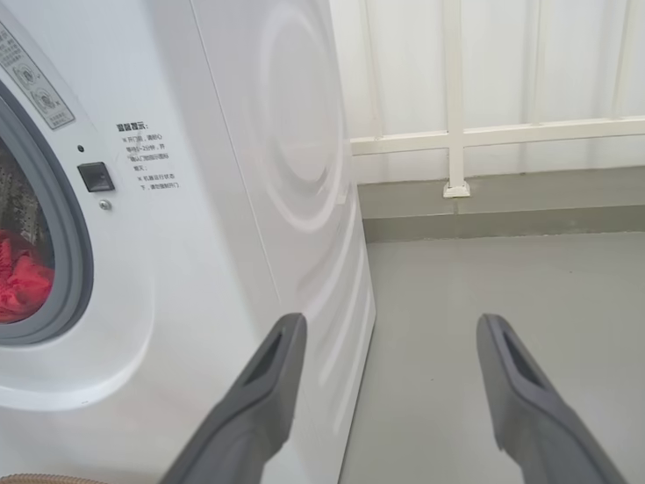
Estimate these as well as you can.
Query: Checking: how far is pixel (x=371, y=79) from my camera right now? Answer in millimetres.
Result: 1238
Query: So is pixel (x=266, y=192) further from the camera than 900 millimetres, would you say? Write 1 for yes and 0 for no.
Result: 0
Query: I need to know which is nearer the camera, pixel (x=203, y=155) or pixel (x=590, y=448).
Result: pixel (x=590, y=448)
Query: distance from camera to pixel (x=582, y=39)? Answer in millimetres.
Result: 1059
Query: What distance separates pixel (x=526, y=225) from the camera? Answer in millimetres.
Result: 1084
Query: Could you check if pixel (x=373, y=96) is closer to the camera than 3000 millimetres? Write 1 for yes and 0 for no.
Result: 1
